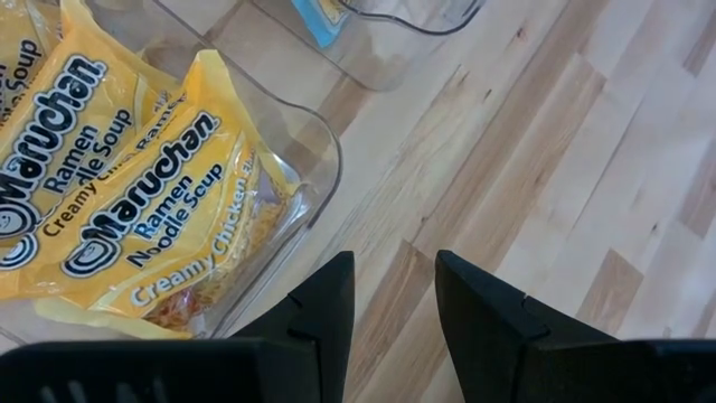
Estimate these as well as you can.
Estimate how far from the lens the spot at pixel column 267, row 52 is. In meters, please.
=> I'd say 0.291 m.
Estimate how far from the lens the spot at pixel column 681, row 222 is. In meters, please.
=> I'd say 0.364 m.
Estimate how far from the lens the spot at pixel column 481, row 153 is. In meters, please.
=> I'd say 0.323 m.
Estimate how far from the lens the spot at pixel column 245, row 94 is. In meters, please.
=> I'd say 0.282 m.
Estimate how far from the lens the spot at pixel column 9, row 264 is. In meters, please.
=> I'd say 0.132 m.
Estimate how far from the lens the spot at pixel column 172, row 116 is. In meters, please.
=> I'd say 0.177 m.
